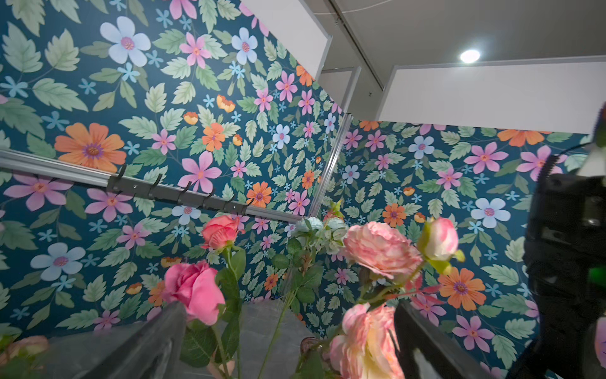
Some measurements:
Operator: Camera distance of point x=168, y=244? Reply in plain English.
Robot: I'd estimate 25.9 inches.
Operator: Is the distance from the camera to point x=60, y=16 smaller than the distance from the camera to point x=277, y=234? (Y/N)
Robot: Y.
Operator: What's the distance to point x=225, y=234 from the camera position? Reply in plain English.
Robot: 14.9 inches, roughly.
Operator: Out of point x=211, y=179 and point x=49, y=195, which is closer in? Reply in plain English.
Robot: Point x=49, y=195 sits closer.
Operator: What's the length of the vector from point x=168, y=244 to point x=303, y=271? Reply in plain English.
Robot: 18.3 inches
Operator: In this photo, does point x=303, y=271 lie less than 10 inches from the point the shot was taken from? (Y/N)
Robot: N.
